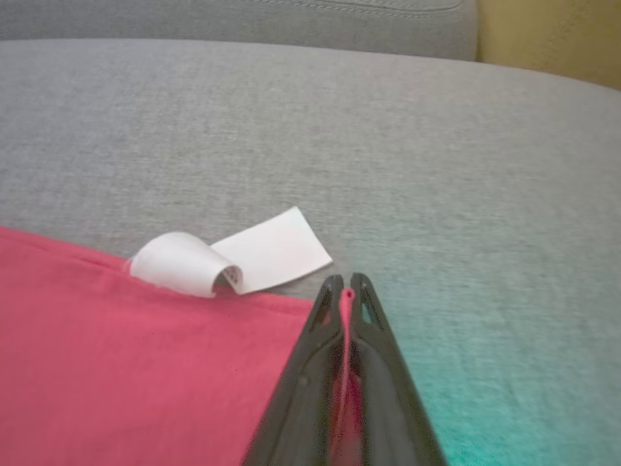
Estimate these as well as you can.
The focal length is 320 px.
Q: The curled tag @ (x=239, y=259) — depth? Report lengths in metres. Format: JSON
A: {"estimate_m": 0.107}
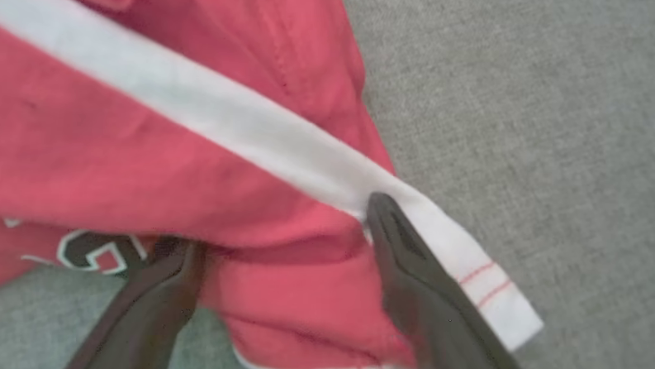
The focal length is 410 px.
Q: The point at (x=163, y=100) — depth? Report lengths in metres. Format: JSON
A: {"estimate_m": 0.076}
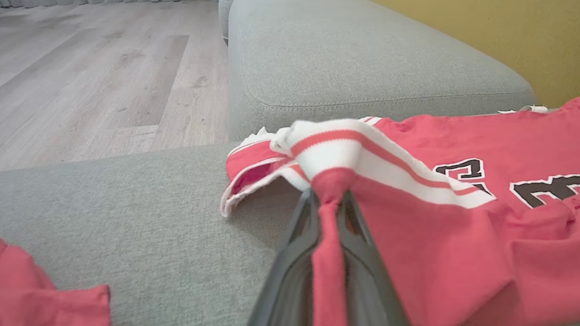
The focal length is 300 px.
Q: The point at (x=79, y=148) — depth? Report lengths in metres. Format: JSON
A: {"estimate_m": 0.966}
